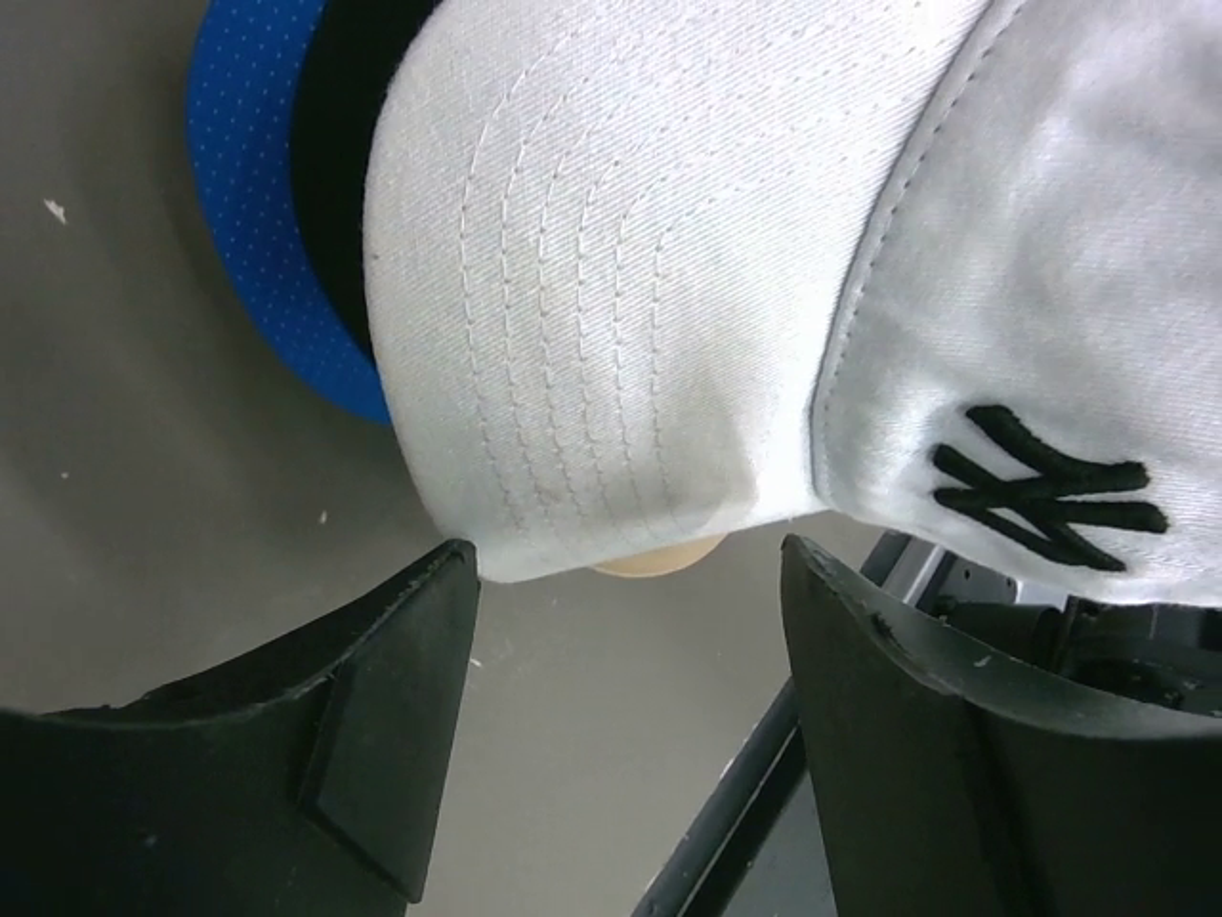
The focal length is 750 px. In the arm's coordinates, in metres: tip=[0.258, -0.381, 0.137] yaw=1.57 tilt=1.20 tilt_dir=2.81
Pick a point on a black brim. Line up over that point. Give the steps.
Black brim: pixel (335, 155)
Where the gripper would land: (608, 557)
Gap right in the image ≈ -0.053 m
Gap up in the image ≈ 0.088 m
Image right, in the arm's axes = (cos(yaw), sin(yaw)) = (cos(1.57), sin(1.57)) = (0.001, 1.000)
Image up, in the arm's axes = (-sin(yaw), cos(yaw)) = (-1.000, 0.001)
Move = gap right · image right + gap up · image up = -0.053 · (0.001, 1.000) + 0.088 · (-1.000, 0.001) = (-0.088, -0.053) m
Goal = tip + move = (0.258, -0.381) + (-0.088, -0.053) = (0.170, -0.434) m
Length of the move = √((-0.088)² + (-0.053)²) = 0.103 m
Lined up to begin with (within 0.02 m)? 0.103 ≥ 0.02, so no
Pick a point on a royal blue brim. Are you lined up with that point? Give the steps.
Royal blue brim: pixel (258, 213)
Where the gripper would land: (608, 557)
Gap right in the image ≈ -0.062 m
Gap up in the image ≈ 0.082 m
Image right, in the arm's axes = (cos(yaw), sin(yaw)) = (cos(1.57), sin(1.57)) = (0.001, 1.000)
Image up, in the arm's axes = (-sin(yaw), cos(yaw)) = (-1.000, 0.001)
Move = gap right · image right + gap up · image up = -0.062 · (0.001, 1.000) + 0.082 · (-1.000, 0.001) = (-0.082, -0.062) m
Goal = tip + move = (0.258, -0.381) + (-0.082, -0.062) = (0.176, -0.443) m
Length of the move = √((-0.082)² + (-0.062)²) = 0.103 m
Lined up (within 0.02 m)? 0.103 ≥ 0.02, so no
